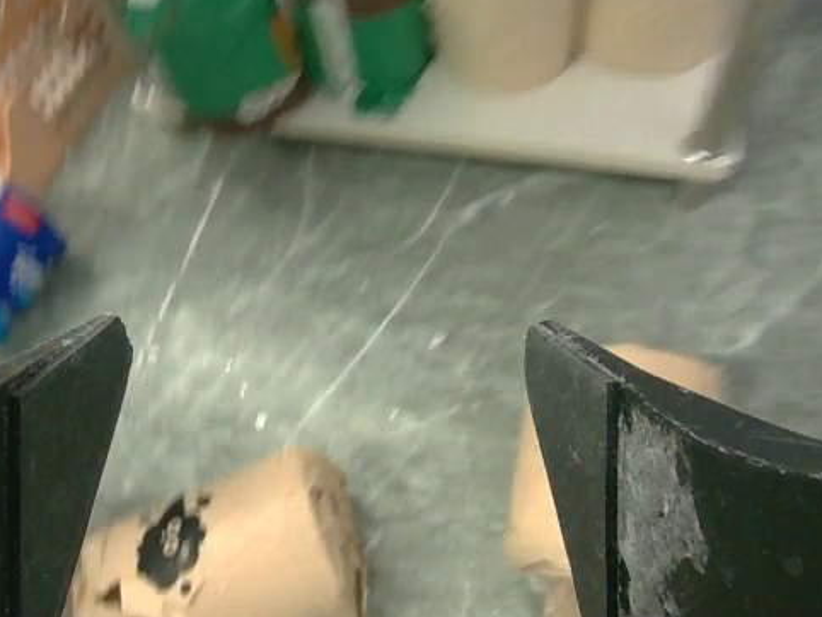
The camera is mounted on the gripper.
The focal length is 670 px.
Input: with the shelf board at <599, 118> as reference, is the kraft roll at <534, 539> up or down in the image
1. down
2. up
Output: 1
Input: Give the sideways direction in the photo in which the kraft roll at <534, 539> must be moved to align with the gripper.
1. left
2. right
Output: 1
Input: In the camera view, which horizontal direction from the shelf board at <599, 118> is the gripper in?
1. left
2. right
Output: 1
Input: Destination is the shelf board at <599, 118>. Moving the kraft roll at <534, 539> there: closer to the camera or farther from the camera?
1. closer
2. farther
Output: 2
